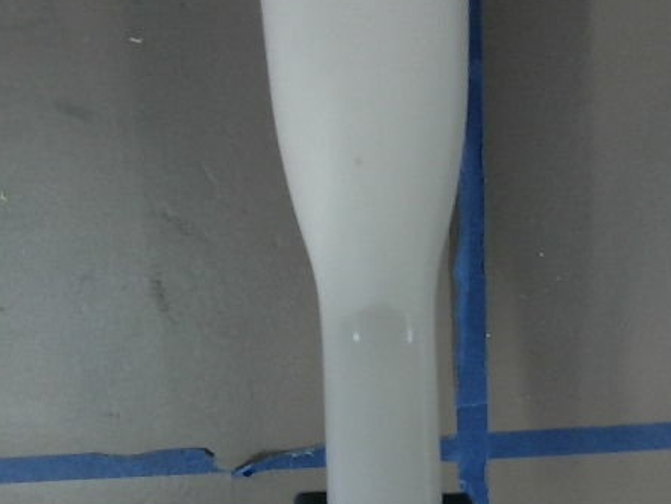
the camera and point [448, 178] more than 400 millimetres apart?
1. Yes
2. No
2.
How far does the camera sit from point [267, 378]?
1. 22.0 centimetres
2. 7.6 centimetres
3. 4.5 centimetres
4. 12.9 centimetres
1.
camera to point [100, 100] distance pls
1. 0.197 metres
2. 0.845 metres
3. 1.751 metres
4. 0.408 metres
1.
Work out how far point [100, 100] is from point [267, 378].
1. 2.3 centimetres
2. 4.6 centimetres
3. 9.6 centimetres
3.
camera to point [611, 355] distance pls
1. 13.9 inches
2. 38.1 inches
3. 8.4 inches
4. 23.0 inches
3.
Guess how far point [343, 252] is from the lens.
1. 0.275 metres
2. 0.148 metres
2.
